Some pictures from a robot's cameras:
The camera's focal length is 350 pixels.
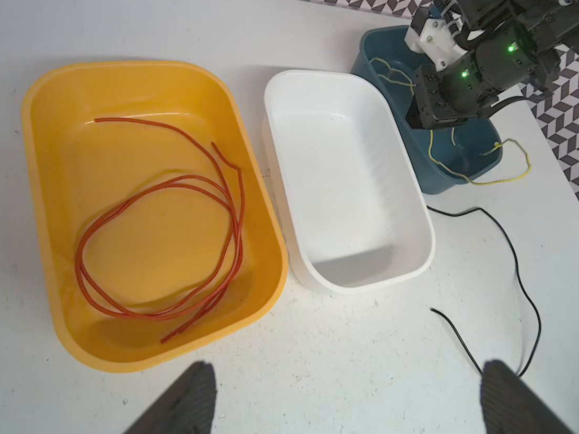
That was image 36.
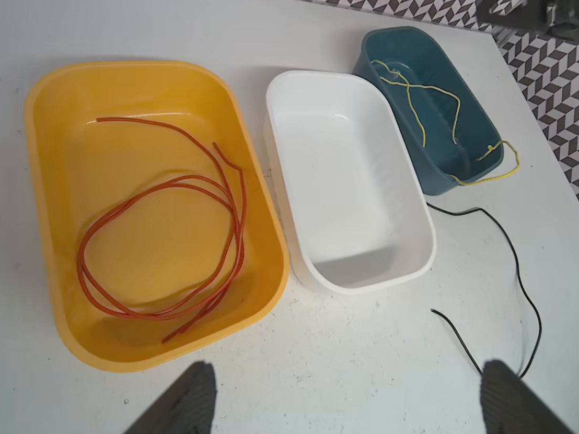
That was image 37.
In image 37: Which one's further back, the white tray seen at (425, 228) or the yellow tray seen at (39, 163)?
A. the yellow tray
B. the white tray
B.
